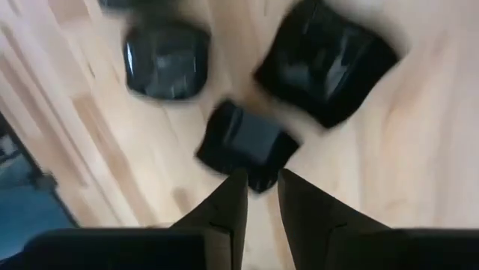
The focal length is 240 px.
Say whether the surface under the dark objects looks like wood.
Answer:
Yes, it looks like light wood with strips of varying tone.
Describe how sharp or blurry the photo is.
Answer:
Quite blurry
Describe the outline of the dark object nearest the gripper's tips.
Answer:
Roughly square, with rounded corners
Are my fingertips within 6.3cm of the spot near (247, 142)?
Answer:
no
